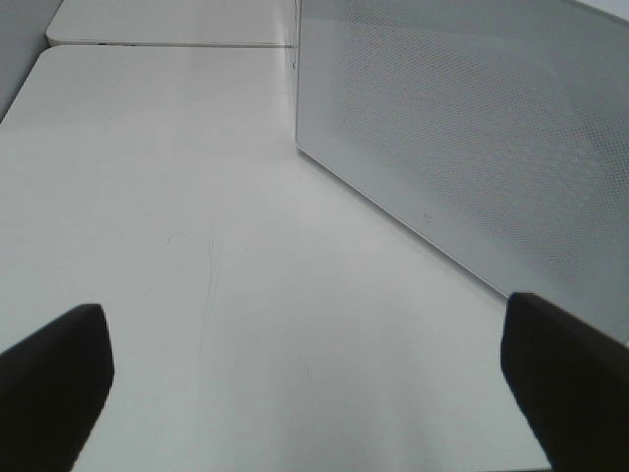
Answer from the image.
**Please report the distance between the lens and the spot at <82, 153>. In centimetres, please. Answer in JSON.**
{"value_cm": 52.1}

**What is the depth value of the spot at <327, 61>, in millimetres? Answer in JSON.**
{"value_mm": 427}

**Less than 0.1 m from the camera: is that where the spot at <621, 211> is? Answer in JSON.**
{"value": false}

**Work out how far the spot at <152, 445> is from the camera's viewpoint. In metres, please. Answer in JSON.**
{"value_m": 0.329}

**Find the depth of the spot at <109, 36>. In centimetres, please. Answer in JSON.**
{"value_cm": 68.2}

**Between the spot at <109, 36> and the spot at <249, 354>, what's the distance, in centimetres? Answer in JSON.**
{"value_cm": 52.4}

